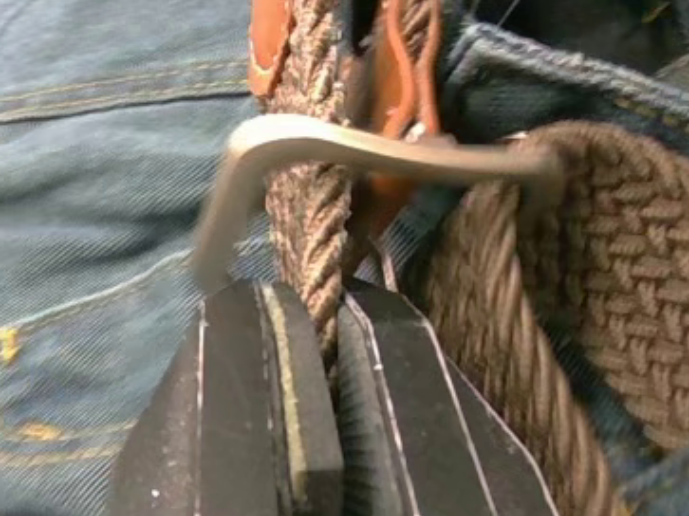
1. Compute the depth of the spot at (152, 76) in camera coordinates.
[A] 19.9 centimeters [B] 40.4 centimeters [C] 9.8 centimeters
[A]
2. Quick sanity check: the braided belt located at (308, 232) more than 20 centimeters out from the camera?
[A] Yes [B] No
[B]
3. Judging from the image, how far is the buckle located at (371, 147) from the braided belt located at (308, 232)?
1.2 centimeters
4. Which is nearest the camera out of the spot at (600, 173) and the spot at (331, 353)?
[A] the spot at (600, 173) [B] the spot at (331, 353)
[B]
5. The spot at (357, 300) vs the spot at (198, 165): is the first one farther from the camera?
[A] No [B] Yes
[A]
